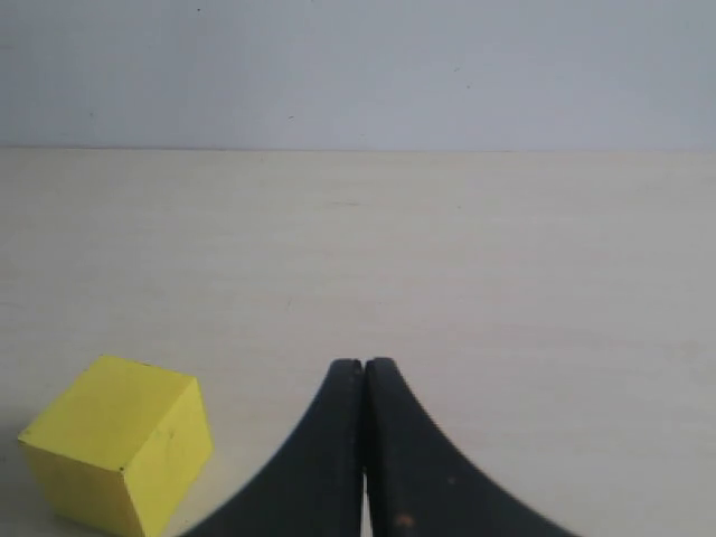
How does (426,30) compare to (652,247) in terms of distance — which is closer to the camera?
(652,247)

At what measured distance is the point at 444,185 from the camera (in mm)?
566

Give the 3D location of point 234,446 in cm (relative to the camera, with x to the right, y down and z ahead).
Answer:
(-6.6, 10.9, 30.0)

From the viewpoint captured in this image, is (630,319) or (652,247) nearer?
(630,319)

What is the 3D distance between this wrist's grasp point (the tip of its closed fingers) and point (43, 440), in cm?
18.6

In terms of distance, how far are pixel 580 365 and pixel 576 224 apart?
179mm

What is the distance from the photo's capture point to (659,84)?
0.588 meters

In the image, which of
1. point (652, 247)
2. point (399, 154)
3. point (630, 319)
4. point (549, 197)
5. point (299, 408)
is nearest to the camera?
point (299, 408)

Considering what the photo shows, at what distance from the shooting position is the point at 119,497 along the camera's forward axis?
0.235 meters

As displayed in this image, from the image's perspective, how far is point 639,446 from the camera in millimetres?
305

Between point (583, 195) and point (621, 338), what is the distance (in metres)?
0.206

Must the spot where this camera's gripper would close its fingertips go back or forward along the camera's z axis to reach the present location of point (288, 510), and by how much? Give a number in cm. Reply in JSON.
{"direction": "back", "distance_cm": 5.5}

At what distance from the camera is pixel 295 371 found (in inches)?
13.83

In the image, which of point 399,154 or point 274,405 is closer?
point 274,405

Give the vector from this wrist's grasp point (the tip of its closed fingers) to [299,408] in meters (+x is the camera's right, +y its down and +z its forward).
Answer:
(-0.034, 0.058, 0.193)

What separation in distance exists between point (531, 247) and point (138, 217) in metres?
0.358

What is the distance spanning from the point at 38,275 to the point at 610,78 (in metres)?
0.577

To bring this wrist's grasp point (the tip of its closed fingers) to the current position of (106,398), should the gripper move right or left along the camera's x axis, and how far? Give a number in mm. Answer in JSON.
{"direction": "left", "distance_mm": 117}

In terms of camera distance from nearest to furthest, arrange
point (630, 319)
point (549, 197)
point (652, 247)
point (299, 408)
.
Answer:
point (299, 408) < point (630, 319) < point (652, 247) < point (549, 197)

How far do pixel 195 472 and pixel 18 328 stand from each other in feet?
0.649

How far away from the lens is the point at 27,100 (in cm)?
64.7

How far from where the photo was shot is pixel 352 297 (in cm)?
41.5

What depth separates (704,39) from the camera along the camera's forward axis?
0.569m

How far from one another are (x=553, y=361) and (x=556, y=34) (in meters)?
0.371

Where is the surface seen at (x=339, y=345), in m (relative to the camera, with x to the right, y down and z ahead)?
(-0.012, 0.067, 0.373)

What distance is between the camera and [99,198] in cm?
55.3

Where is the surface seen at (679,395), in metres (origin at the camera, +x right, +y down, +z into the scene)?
(0.194, 0.090, 0.335)
